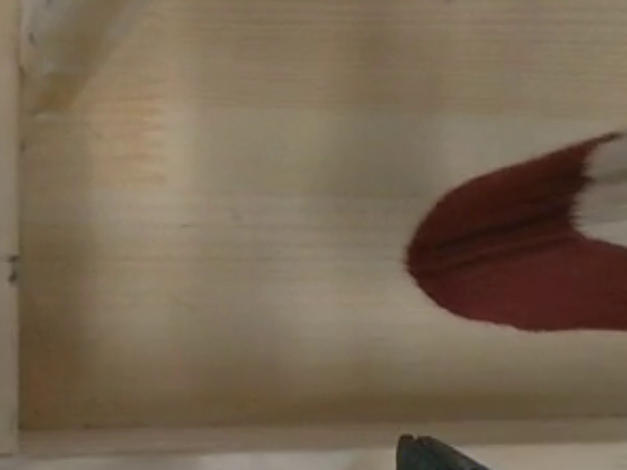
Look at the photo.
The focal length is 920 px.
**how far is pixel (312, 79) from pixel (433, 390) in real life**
About 9.1 cm.

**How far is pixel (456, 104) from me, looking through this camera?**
About 27.1 cm.

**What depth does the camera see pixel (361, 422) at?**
About 25.2 cm.

